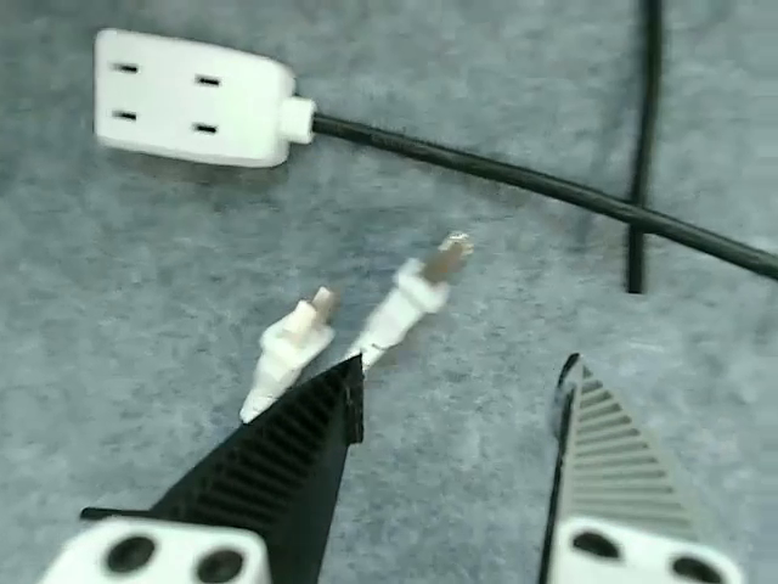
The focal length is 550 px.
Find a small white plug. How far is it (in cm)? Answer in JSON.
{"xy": [293, 341], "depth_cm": 15.2}
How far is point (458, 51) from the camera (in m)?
0.144
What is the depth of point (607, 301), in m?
0.153
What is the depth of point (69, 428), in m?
0.198
